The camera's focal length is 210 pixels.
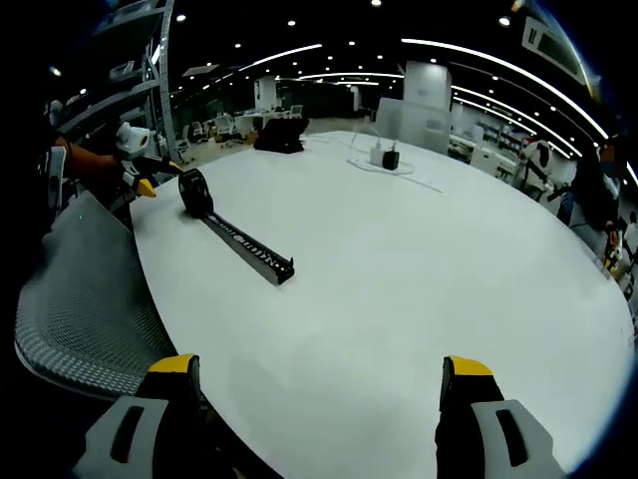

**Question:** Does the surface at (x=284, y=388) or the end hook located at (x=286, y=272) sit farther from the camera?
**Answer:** the end hook located at (x=286, y=272)

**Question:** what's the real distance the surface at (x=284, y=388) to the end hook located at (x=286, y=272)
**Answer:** 12.2 centimetres

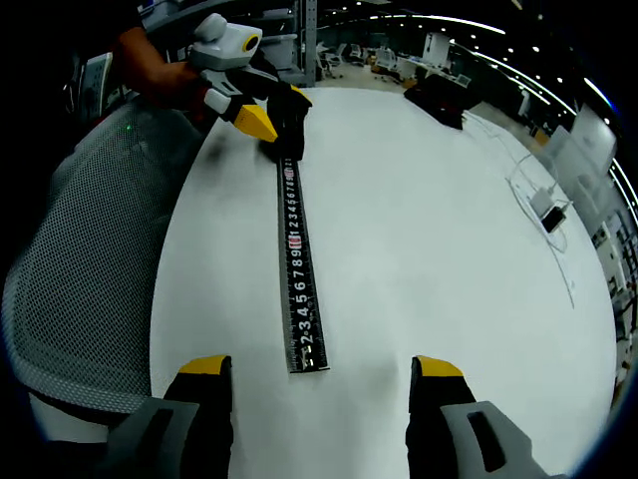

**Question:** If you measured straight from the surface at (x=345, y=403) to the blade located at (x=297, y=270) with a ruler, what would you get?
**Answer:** 10.7 centimetres

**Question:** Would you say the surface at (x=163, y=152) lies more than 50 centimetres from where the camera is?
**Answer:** no

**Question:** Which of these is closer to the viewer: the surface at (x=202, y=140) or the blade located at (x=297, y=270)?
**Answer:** the blade located at (x=297, y=270)

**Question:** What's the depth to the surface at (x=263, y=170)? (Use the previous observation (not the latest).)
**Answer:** 50.3 centimetres

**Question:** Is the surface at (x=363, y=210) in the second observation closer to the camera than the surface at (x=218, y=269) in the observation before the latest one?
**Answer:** yes

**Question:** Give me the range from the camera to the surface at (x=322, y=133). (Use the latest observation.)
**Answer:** 28.4 centimetres

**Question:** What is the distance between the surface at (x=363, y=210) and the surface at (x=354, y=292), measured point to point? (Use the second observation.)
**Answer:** 8.7 centimetres

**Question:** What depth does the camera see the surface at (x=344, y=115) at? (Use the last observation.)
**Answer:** 32.2 centimetres

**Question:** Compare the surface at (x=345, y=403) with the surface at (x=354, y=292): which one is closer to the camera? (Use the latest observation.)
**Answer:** the surface at (x=345, y=403)

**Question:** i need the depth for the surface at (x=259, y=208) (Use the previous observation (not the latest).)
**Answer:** 35.0 centimetres

